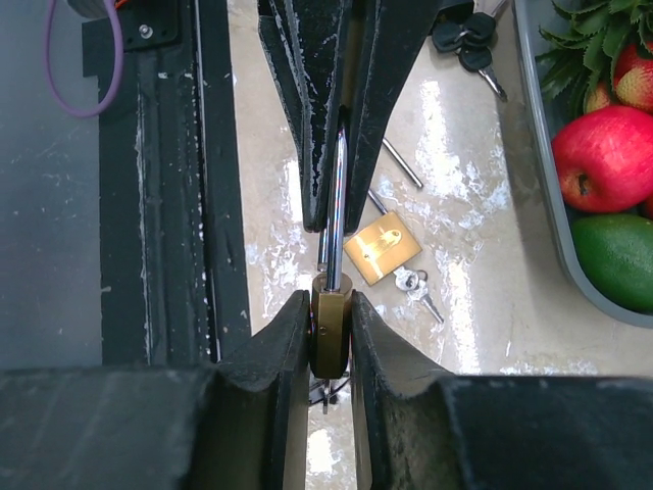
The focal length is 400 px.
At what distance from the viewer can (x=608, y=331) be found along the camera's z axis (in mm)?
327

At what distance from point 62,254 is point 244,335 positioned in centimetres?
21.2

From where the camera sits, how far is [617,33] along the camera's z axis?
297 millimetres

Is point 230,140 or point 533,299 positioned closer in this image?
point 533,299

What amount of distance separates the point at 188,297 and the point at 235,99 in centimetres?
20.5

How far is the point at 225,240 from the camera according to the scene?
15.49 inches

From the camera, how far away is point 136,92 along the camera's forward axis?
422 millimetres

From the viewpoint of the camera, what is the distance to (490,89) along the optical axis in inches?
14.47

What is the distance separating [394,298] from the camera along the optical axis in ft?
1.177

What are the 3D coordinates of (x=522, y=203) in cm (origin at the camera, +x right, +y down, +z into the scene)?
(16.5, -4.2, 35.0)

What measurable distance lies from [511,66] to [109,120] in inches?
16.03

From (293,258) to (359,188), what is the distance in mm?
263

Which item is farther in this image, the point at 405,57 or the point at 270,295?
the point at 270,295

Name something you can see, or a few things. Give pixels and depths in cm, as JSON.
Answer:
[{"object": "key", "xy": [413, 286], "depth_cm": 35.1}, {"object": "brass padlock", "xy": [330, 337], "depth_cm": 11.8}]

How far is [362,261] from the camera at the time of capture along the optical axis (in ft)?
1.154

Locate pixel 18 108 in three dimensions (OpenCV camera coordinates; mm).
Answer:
(-353, -159, 443)

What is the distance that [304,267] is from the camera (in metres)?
0.376

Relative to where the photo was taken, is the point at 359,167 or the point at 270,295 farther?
the point at 270,295
